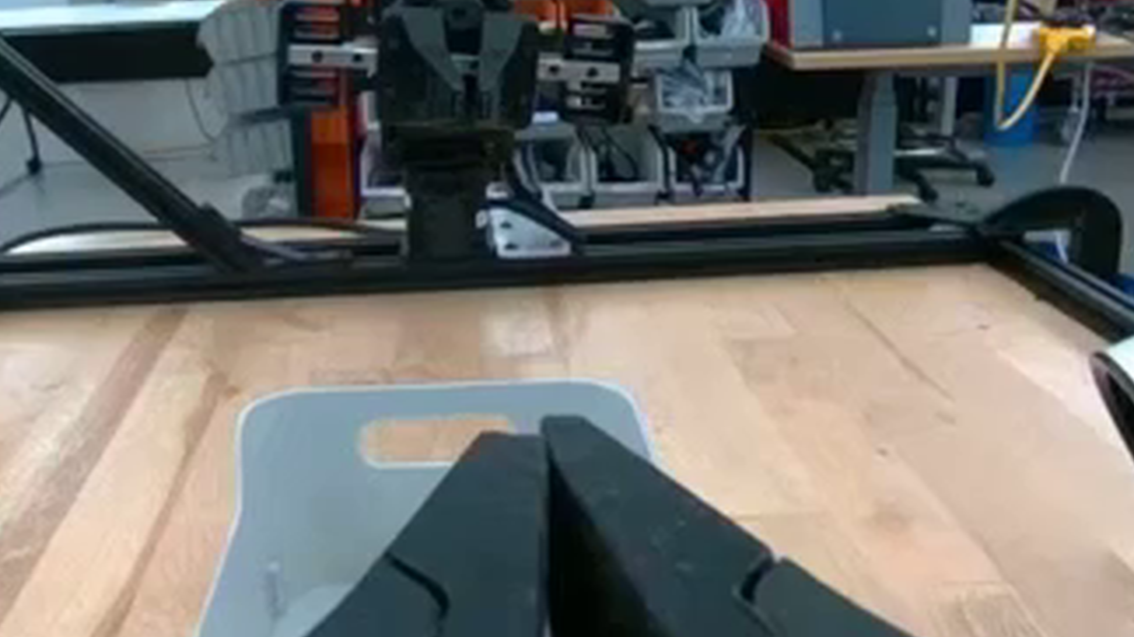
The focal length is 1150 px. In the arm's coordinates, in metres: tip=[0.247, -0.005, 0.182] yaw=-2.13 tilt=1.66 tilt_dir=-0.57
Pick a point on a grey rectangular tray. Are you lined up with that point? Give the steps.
Grey rectangular tray: pixel (323, 453)
Going straight down, the gripper lands: below the image
Gap right in the image ≈ -0.055 m
Gap up in the image ≈ 0.283 m
Image right, in the arm's axes = (cos(yaw), sin(yaw)) = (cos(-2.13), sin(-2.13)) = (-0.531, -0.848)
Image up, in the arm's axes = (-sin(yaw), cos(yaw)) = (0.848, -0.531)
Move = gap right * image right + gap up * image up = -0.055 * (-0.531, -0.848) + 0.283 * (0.848, -0.531) = (0.269, -0.104) m
Goal = tip + move = (0.247, -0.005) + (0.269, -0.104) = (0.516, -0.109) m
Distance to move = sqrt(0.269^2 + (-0.104)^2) = 0.288 m
Lined up (within 0.02 m)? 0.288 >= 0.02, so no
